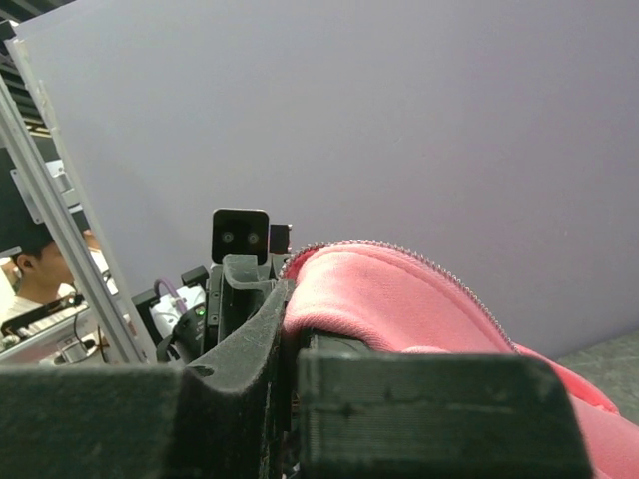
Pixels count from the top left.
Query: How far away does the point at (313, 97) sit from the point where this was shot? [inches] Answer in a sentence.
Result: The range from the camera to the point at (313, 97) is 28.7 inches.
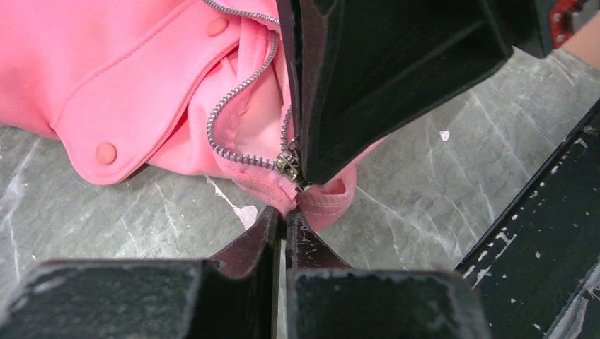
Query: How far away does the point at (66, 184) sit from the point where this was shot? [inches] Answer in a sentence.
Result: The range from the camera to the point at (66, 184) is 9.0 inches.
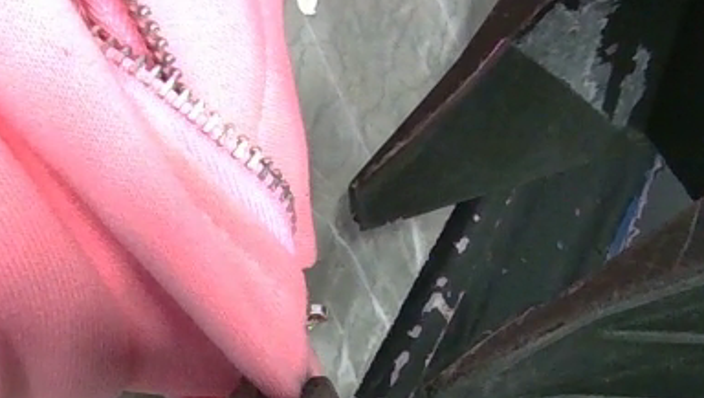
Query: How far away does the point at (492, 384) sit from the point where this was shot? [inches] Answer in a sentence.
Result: The range from the camera to the point at (492, 384) is 5.8 inches.
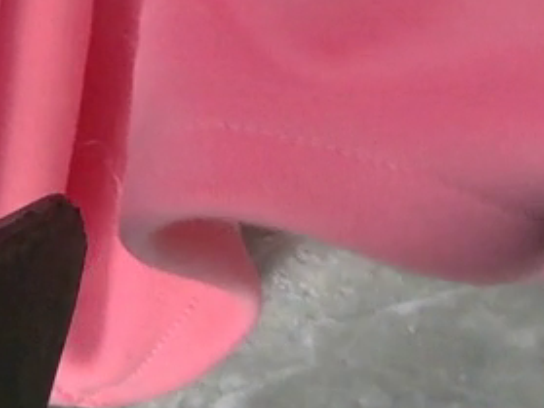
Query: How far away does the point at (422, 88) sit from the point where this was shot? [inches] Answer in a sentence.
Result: The range from the camera to the point at (422, 88) is 5.6 inches.
